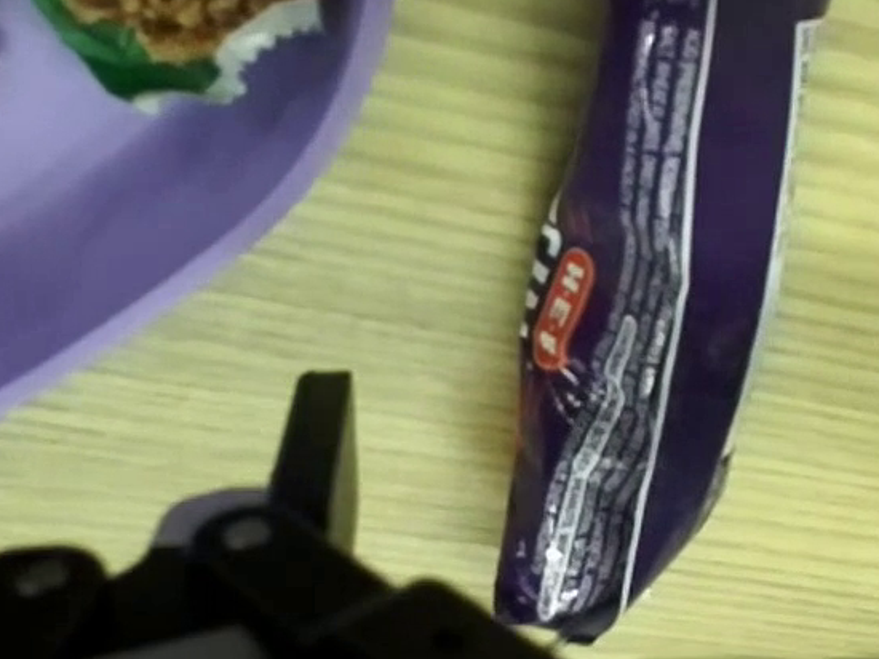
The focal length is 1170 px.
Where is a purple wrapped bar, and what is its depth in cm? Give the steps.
Position in the image: (664, 245)
Endpoints: (547, 217), (779, 264)
Size in the image = sqrt((779 - 547)^2 + (264 - 217)^2) = 237 px
Real size ≈ 3.6 cm
Depth = focal length * real size / size in the image = 1170 * 3.6 / 237 = 17.8 cm
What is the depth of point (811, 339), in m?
0.213
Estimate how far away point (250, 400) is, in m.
0.207
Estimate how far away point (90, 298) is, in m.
0.168
